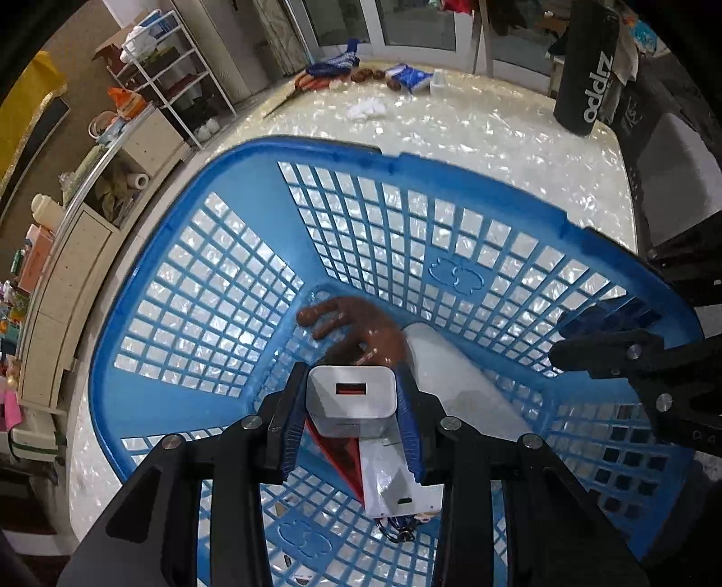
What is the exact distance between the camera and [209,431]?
15.7 cm

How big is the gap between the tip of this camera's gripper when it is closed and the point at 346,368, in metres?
0.02

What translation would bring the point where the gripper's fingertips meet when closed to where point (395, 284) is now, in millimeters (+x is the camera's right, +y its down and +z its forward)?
(25, -46, 48)

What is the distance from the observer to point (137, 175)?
105.0 centimetres

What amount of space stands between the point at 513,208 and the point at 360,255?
0.340 ft

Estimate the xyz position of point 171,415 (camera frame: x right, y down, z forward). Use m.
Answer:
(-0.115, 0.071, 0.135)

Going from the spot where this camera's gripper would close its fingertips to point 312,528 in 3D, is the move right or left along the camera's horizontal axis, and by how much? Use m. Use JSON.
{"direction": "left", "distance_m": 0.024}

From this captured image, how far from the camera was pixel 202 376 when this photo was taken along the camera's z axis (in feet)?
0.55

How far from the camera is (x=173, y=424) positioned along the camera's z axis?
0.434ft

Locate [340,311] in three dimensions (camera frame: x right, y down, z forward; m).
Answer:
(-0.011, 0.007, 0.196)

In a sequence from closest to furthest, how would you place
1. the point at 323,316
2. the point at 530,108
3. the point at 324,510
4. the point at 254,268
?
1. the point at 324,510
2. the point at 254,268
3. the point at 323,316
4. the point at 530,108

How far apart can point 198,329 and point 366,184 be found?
13.4 centimetres

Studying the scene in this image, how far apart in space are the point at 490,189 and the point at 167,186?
1.62m

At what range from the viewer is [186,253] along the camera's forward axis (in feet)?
0.43

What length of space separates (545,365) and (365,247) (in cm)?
14.3

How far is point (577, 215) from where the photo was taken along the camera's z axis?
20.7 centimetres

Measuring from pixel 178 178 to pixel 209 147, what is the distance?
0.23m

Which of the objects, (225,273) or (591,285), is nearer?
(591,285)

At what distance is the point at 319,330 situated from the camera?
193 mm

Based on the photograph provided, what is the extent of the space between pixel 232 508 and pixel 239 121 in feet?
5.64

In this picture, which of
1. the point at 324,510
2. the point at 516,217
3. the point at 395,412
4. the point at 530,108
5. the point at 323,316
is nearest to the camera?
the point at 516,217

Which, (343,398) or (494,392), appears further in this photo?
(494,392)

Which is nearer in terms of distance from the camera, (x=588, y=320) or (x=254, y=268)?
(x=588, y=320)

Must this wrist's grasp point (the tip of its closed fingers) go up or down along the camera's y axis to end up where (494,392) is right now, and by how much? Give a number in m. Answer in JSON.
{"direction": "down", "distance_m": 0.023}

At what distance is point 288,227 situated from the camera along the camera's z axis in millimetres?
171

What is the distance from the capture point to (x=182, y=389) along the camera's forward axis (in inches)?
6.08

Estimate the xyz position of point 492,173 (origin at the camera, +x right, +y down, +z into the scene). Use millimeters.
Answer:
(143, -134, 243)
